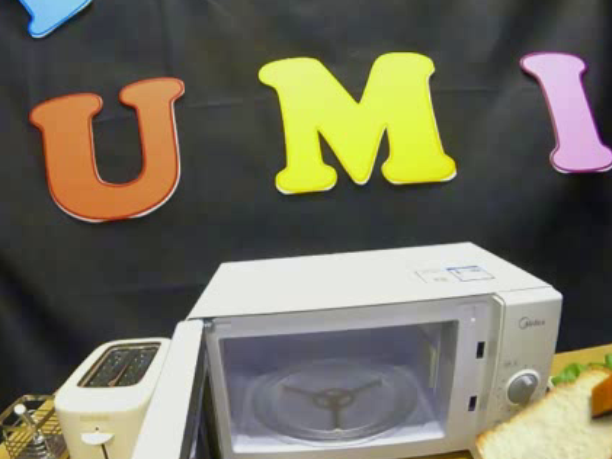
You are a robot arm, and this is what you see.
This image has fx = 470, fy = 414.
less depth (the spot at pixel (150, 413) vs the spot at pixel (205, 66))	the spot at pixel (150, 413)
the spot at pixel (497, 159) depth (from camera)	35.3 inches
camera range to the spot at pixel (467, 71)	35.5 inches
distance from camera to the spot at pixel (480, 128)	35.6 inches
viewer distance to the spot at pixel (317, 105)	35.4 inches
